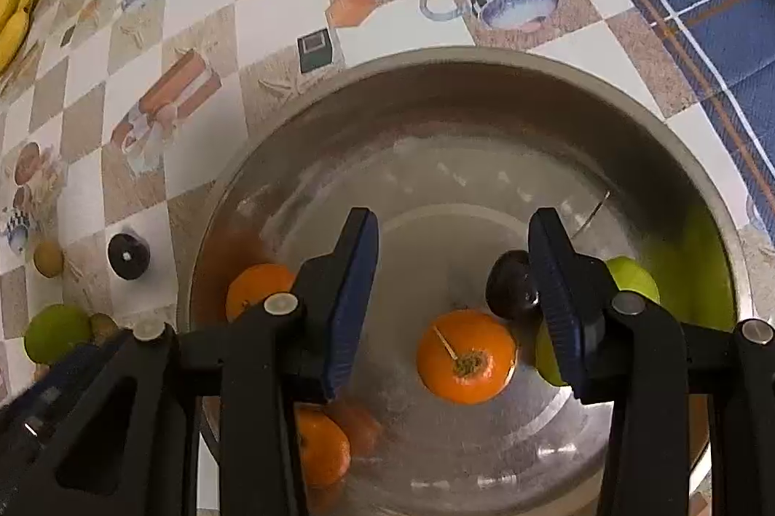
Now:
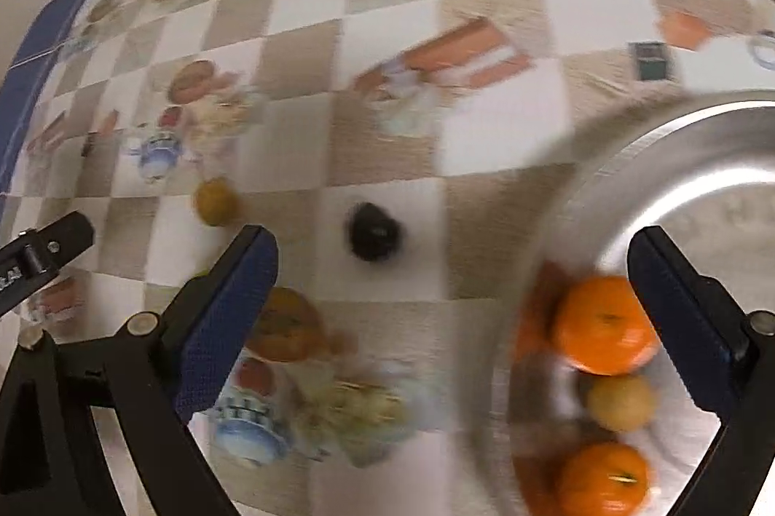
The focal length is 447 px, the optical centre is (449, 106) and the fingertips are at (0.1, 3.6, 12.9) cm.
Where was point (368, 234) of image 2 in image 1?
[122, 260]
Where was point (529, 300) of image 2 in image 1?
[201, 294]
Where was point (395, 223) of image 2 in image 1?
[143, 246]
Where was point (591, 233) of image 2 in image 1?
[266, 226]
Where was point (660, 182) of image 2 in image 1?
[313, 167]
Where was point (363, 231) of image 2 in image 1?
[118, 258]
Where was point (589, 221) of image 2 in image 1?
[257, 217]
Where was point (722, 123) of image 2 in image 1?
[345, 100]
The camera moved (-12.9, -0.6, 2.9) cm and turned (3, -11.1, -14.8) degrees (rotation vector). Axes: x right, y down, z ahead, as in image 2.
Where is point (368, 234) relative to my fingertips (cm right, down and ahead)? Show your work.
Match in image 1: (122, 260)
Lens distortion: too large to triangulate
Depth ≈ 19.6 cm
Right of the camera ≈ -3.7 cm
Down from the camera ≈ 5.8 cm
From the fingertips = (right, down, depth) − fingertips = (-3.7, 5.8, 19.6) − (0.1, 3.6, 12.9) = (-3.8, 2.2, 6.7) cm
If I closed now, would that point be between the fingertips? no
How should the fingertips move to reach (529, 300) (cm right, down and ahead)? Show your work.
Match in image 1: (201, 294)
Lens distortion: too large to triangulate
Depth ≈ 15.6 cm
Right of the camera ≈ 3.1 cm
Down from the camera ≈ 7.3 cm
From the fingertips = (right, down, depth) − fingertips = (3.1, 7.3, 15.6) − (0.1, 3.6, 12.9) = (3.0, 3.7, 2.7) cm
If I closed now, would that point be between the fingertips? no
